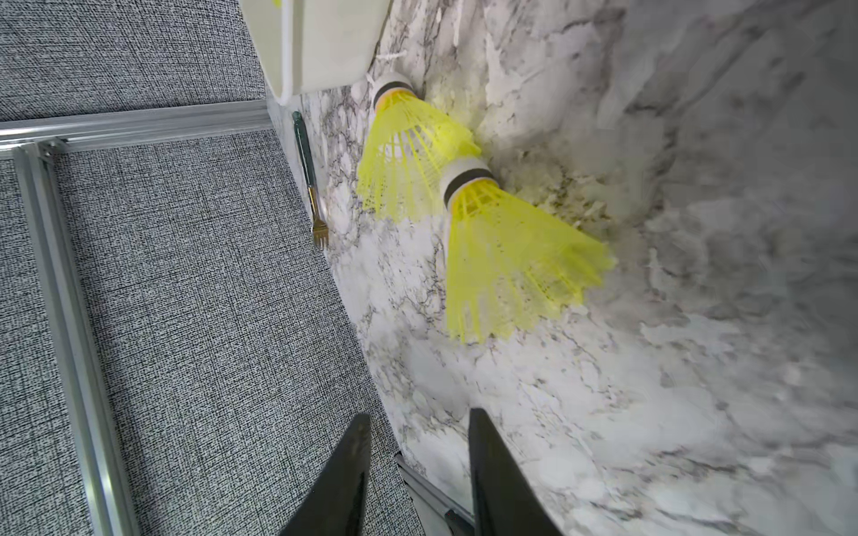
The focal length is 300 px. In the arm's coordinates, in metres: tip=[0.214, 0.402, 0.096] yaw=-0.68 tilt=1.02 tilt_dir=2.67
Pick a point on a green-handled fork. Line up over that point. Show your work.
Green-handled fork: at (320, 228)
Spot straight below the gripper: (585, 320)
Gap right in the picture: about -0.403 m
Gap up in the picture: about -0.157 m (measured parallel to the ground, though from here the point appears above the landing spot)
Picture right, in the arm's axes = (cos(yaw), sin(yaw)) = (cos(-0.68), sin(-0.68)) = (0.778, -0.629)
Picture up, in the arm's axes = (-sin(yaw), cos(yaw)) = (0.629, 0.778)
Move = gap right * picture right + gap up * picture up = -0.403 * (0.778, -0.629) + (-0.157) * (0.629, 0.778) = (-0.412, 0.131) m
New position = tip + move = (0.214, 0.402) + (-0.412, 0.131) = (-0.198, 0.533) m
Distance to move = sqrt((-0.412)^2 + 0.131^2) = 0.432 m
Already lined up (within 0.02 m)? 0.432 >= 0.02, so no
